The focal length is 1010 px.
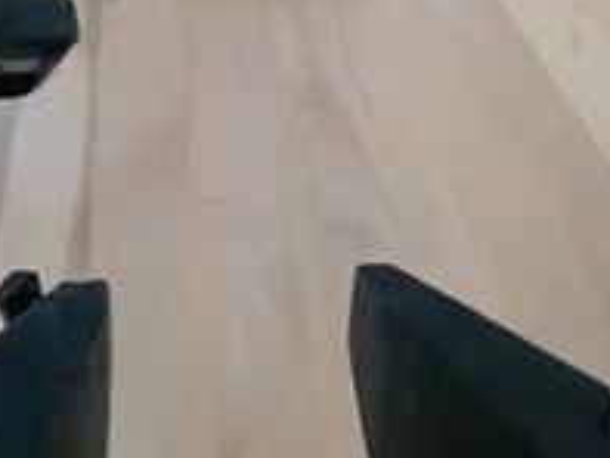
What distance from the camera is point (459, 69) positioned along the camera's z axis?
402 mm

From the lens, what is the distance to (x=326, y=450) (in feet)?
0.959

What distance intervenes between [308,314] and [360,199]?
0.174 ft

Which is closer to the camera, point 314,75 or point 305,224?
point 305,224

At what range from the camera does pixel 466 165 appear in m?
0.360

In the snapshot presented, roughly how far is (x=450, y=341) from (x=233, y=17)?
16.91 inches

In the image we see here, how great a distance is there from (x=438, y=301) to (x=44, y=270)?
322mm

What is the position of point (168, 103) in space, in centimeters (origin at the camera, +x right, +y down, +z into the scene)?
(-6.4, -5.9, 46.2)

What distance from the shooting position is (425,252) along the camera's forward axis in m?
0.335

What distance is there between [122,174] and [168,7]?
0.144 meters

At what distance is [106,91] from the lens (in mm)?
493

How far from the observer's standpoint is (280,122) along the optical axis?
41.8 cm

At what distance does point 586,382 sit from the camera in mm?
83

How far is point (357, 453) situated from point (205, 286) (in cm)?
9.6

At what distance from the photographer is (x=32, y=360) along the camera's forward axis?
0.079 meters

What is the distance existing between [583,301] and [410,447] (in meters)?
0.219

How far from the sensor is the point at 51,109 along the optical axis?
0.499 meters

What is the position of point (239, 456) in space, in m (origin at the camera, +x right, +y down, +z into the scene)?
(-0.020, 0.066, 0.300)

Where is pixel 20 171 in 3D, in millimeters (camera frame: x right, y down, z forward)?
(-136, -27, 463)
